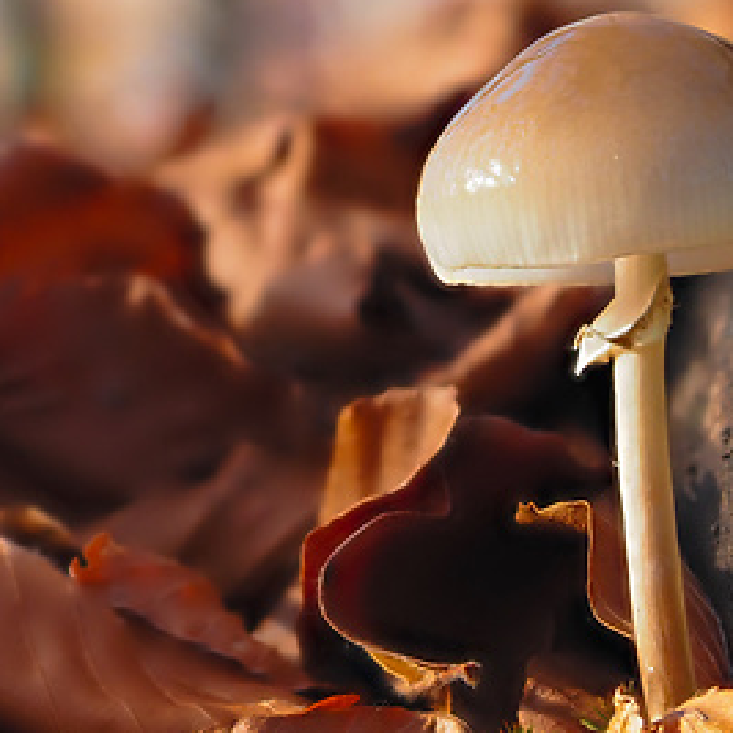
Measured across, the slender white stem at 649,487 comes to 0.5 centimetres.
The real-world length of the slender white stem at 649,487 comes to approximately 4.4 centimetres.
Between the beech leaf at 26,638 and the mushroom, the one that lies farther from the camera is the beech leaf.
Going straight from the beech leaf at 26,638 to the mushroom at 632,218 covers 8.8 centimetres.
